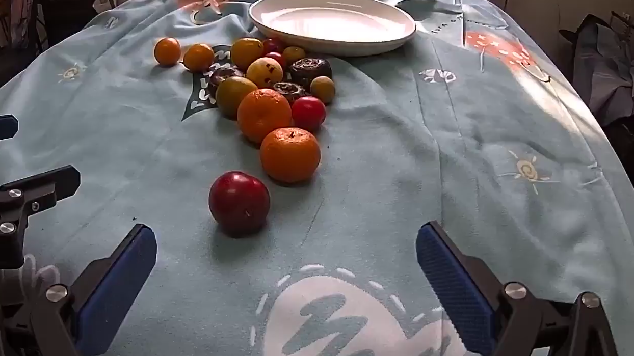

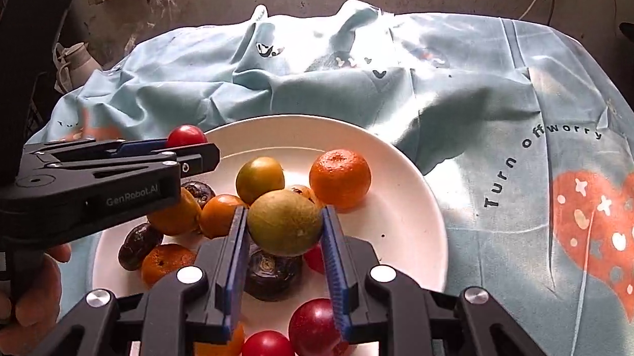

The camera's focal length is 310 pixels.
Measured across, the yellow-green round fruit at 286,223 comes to 0.027 metres.
